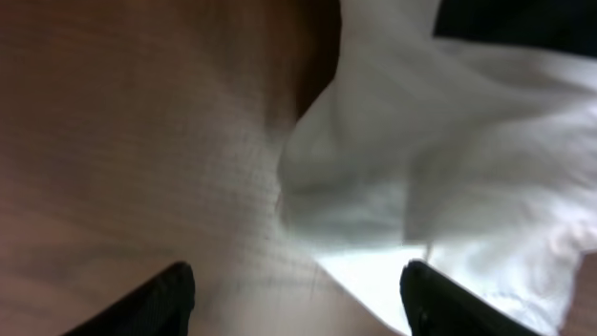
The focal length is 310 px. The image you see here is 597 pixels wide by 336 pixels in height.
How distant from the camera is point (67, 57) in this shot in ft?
0.447

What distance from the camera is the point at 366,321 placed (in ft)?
0.612

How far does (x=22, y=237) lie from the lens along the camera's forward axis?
0.580 feet

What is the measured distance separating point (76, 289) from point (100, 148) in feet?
0.332

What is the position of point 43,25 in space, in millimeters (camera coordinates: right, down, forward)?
(-110, -61, 132)

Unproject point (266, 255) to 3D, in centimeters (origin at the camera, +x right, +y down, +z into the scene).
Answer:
(-1.7, 4.8, 17.2)

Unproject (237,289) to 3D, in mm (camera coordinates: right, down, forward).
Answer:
(-36, 72, 183)

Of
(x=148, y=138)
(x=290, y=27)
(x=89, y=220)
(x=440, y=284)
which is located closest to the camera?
(x=440, y=284)

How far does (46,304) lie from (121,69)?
0.166 metres

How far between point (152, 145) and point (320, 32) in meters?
0.095

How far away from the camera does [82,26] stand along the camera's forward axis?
131mm

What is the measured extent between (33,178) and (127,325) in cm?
14.9

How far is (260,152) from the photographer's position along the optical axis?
0.149 meters

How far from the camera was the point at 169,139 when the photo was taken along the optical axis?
149mm

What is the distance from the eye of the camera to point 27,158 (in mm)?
157

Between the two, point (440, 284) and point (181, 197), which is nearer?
point (440, 284)

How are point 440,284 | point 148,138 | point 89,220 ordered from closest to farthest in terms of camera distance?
point 440,284 → point 148,138 → point 89,220

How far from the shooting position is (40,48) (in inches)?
5.34

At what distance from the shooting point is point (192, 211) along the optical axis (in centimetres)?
16.4

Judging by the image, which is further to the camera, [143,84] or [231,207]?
[231,207]

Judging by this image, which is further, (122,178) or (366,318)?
(366,318)

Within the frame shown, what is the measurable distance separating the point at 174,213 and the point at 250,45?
0.312 feet

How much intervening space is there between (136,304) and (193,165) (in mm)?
95
